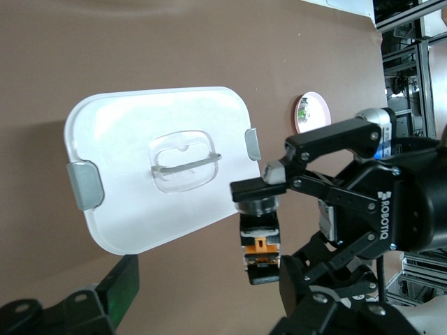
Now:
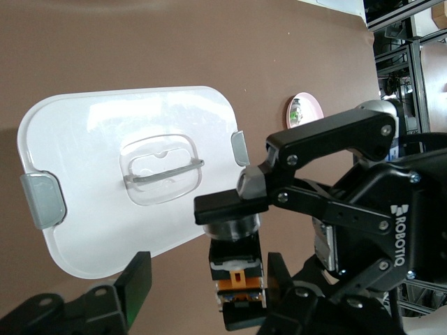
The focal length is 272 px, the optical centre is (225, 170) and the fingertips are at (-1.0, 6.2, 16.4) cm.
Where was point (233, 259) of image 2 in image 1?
[258, 229]
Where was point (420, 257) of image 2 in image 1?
[400, 232]
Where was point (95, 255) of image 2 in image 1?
[128, 235]
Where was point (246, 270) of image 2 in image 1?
[267, 238]
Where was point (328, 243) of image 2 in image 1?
[330, 219]
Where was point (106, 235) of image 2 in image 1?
[137, 218]
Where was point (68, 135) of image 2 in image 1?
[106, 129]
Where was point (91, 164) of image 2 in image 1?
[125, 155]
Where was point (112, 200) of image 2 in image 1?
[141, 187]
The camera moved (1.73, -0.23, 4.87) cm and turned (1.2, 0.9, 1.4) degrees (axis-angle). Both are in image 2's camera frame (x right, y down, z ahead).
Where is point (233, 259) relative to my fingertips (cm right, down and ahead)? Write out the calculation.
In image 1: (258, 229)
Lens distortion: small
Corrected for the turn = (258, 229) rotated by (-1.2, -0.9, -1.4) degrees = (255, 234)
Parallax in y = 234 - 259 = -25 px
Pixels from centre = 234 - 170 = 64 px
Depth = (focal length × move down - pixels from centre × move ahead) / parallax = (272 × (-0.23) - 64 × 4.87) / (-25) = (-62.56 - 311.68) / (-25) = -374.24 / (-25) = 15.0 cm
Right of the camera = (x - centre x) × depth / focal length = (233 - 225) × 15.0 / 272 = 0.4 cm
Down from the camera = (y - centre y) × depth / focal length = (259 - 170) × 15.0 / 272 = 4.9 cm
Offset = (right, down, depth) - fingertips = (0.4, 4.9, 15.0) - (-1.0, 6.2, 16.4) = (1.4, -1.3, -1.4) cm
Between the fingers? maybe
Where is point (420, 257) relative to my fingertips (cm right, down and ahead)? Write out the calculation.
In image 1: (400, 232)
Lens distortion: small
Corrected for the turn = (400, 232) rotated by (-1.2, -0.9, -1.4) degrees = (396, 233)
Parallax in x = 396 - 420 = -24 px
Pixels from centre = 396 - 225 = 171 px
Depth = (focal length × move right - pixels from centre × move ahead) / parallax = (272 × 1.73 - 171 × 4.87) / (-24) = (470.56 - 832.77) / (-24) = -362.21 / (-24) = 15.1 cm
Right of the camera ≈ 11.0 cm
Down from the camera ≈ 4.9 cm
Offset = (right, down, depth) - fingertips = (11.0, 4.9, 15.1) - (-1.0, 6.2, 16.4) = (12.0, -1.3, -1.3) cm
Between the fingers? no
